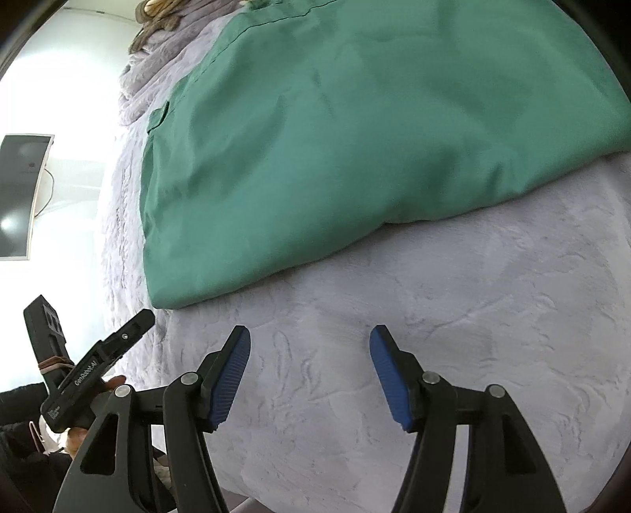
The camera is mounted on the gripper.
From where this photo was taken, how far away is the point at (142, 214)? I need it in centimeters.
Maybe 27.5 centimeters.

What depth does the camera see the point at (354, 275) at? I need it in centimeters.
That's 15.5 centimeters.

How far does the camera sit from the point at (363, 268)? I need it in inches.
Somewhere near 6.0 inches.

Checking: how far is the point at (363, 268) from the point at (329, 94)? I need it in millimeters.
Around 117 millimeters, point to point.

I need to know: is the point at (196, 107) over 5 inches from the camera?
yep

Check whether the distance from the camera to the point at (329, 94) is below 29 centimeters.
yep

